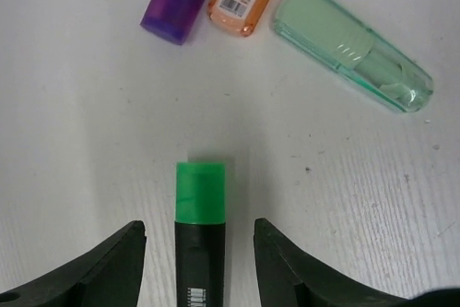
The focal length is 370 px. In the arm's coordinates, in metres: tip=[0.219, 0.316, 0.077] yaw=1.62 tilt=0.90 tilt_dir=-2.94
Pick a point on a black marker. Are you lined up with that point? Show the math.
Black marker: at (201, 180)
Going straight down, the gripper lands at: (216, 218)
Offset right in the image ≈ -0.007 m
Offset up in the image ≈ 0.020 m
Image right, in the arm's axes = (cos(yaw), sin(yaw)) = (cos(1.62), sin(1.62)) = (-0.049, 0.999)
Image up, in the arm's axes = (-sin(yaw), cos(yaw)) = (-0.999, -0.049)
Move = offset right × image right + offset up × image up = -0.007 × (-0.049, 0.999) + 0.020 × (-0.999, -0.049) = (-0.020, -0.008) m
Target = tip + move = (0.219, 0.316) + (-0.020, -0.008) = (0.199, 0.308) m
Distance to move = √((-0.020)² + (-0.008)²) = 0.022 m
Lined up (within 0.02 m)? 0.022 ≥ 0.02, so no
